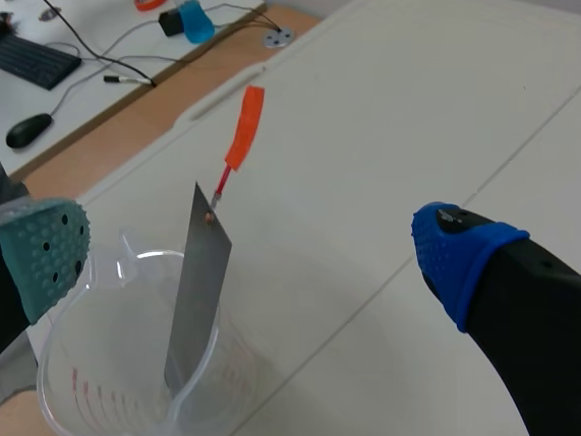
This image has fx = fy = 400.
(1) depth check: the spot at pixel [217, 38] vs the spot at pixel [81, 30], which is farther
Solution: My answer is the spot at pixel [81, 30].
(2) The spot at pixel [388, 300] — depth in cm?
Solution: Approximately 25.9 cm.
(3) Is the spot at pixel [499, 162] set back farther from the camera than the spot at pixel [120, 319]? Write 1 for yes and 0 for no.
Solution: 1
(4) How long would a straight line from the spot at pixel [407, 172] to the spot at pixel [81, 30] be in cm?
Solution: About 111.2 cm, straight-line.
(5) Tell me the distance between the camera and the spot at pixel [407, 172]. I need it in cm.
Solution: Depth: 30.9 cm.
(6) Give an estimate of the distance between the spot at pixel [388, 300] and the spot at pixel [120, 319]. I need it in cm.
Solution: Around 16.5 cm, point to point.
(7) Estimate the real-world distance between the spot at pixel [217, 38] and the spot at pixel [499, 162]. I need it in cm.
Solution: My estimate is 76.5 cm.
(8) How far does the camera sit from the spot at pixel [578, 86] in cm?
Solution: Estimated at 31.5 cm.
